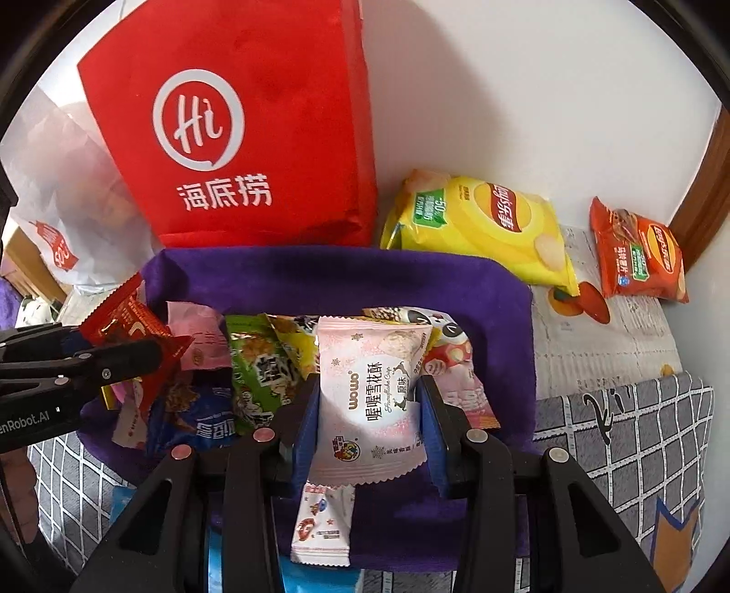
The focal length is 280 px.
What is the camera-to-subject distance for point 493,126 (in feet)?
0.689

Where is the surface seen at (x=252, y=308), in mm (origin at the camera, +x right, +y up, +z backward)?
(-98, 2, -221)

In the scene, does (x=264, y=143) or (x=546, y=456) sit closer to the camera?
(x=546, y=456)

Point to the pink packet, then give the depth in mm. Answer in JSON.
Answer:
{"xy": [372, 402], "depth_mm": 101}

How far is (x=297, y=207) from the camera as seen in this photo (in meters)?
0.189

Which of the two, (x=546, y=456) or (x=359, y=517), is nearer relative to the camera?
(x=546, y=456)

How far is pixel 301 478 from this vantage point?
7.1 cm

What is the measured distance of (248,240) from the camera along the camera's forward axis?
22.1 centimetres

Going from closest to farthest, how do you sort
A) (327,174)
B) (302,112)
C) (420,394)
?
(420,394), (302,112), (327,174)

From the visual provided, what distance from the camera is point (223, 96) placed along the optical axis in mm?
116

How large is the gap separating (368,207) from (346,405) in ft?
0.563

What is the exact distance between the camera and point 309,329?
0.137m

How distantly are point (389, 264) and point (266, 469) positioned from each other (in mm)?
171

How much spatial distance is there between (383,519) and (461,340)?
0.371 ft

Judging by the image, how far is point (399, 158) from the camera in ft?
0.843

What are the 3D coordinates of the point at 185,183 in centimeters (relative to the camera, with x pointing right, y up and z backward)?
(-15.1, 10.3, -17.5)

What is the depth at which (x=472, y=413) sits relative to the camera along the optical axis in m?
0.138

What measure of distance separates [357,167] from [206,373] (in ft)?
0.549
